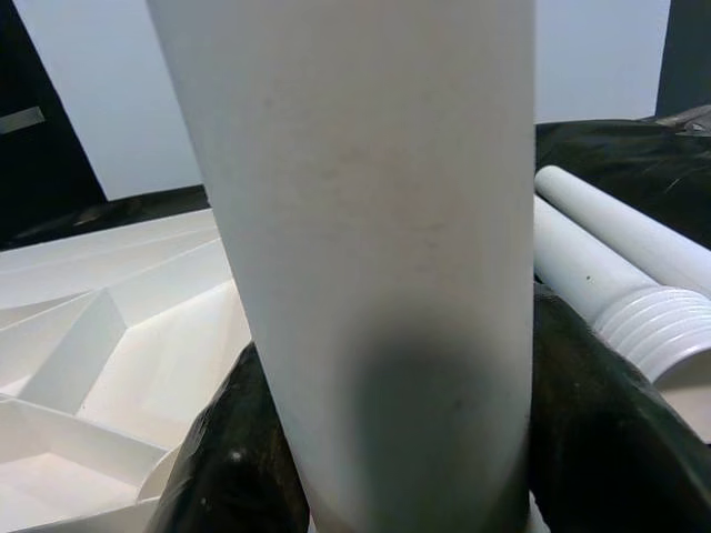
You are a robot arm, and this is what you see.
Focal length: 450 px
Relative to the camera, pixel (318, 431) sits at a depth of 0.06 metres.
The depth of pixel (301, 309) is 0.05 metres.
Along the camera's viewing axis, pixel (356, 505) is 0.06 metres out.
Relative to the camera, pixel (312, 473) sits at a depth of 0.06 metres.
Pixel (506, 354) lies at roughly 0.06 metres from the camera.
From the viewpoint of this photo, pixel (296, 332) is 0.05 metres away.
The picture puts pixel (567, 451) at a depth of 0.06 metres.
